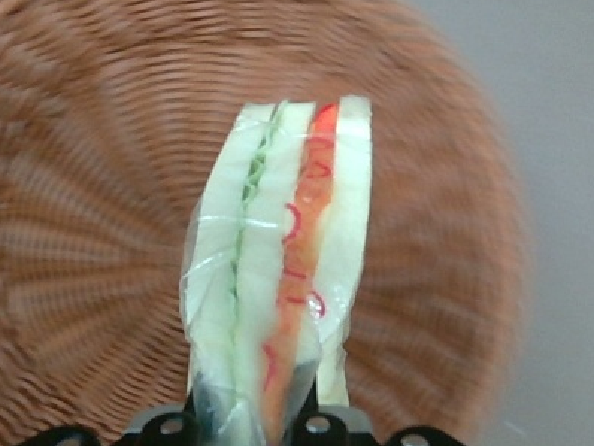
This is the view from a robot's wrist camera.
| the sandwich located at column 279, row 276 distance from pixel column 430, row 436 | 51 mm. |
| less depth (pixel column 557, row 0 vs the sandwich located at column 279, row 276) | The sandwich located at column 279, row 276. |
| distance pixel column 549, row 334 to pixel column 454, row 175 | 117 mm. |
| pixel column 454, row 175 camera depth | 258 mm. |
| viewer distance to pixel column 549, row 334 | 310 mm. |
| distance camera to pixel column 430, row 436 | 111 mm. |
